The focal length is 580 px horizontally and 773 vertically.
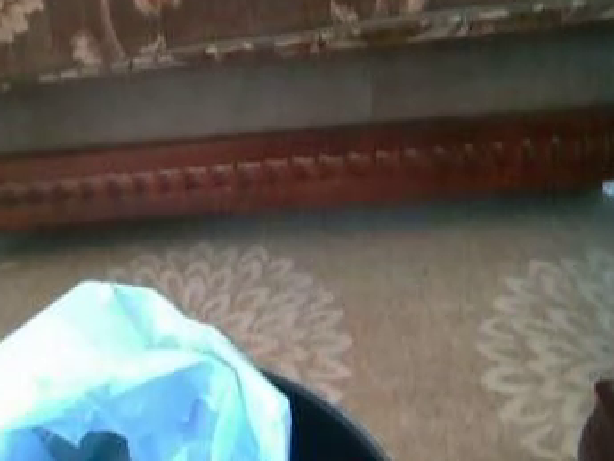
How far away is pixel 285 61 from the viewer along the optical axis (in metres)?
0.806

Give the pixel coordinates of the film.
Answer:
(72, 447)

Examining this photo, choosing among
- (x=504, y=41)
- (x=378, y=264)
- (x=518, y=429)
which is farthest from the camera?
(x=378, y=264)

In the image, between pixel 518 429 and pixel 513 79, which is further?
pixel 513 79

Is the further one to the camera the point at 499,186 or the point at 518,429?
the point at 499,186

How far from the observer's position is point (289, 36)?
71.2 centimetres

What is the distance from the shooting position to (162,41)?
0.703 m

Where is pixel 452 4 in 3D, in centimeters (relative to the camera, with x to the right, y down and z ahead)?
(16.4, -19.4, 71.3)

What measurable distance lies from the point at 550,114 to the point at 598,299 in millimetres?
203

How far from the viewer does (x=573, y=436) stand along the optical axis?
2.125 feet

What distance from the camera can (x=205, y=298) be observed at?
851mm

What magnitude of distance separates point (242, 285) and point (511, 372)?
0.381 metres

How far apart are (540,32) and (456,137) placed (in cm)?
14.1

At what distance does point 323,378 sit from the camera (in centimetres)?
72.1

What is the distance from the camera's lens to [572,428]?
65.9 cm

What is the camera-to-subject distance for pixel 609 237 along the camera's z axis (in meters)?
0.940

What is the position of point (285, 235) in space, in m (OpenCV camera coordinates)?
(-0.039, 0.008, 0.975)

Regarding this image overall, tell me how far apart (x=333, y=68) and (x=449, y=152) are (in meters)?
0.191
